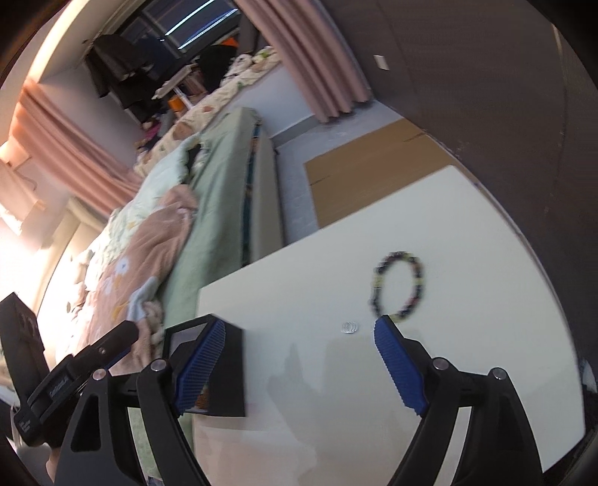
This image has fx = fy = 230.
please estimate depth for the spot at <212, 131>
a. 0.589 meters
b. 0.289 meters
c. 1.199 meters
c
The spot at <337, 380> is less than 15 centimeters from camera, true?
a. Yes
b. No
b
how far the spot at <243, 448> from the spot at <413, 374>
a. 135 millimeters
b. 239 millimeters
b
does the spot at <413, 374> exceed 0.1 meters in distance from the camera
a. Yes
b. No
b
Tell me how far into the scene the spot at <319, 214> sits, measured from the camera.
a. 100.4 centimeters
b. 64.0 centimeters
a
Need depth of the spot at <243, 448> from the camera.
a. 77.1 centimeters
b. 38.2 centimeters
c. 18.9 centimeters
c
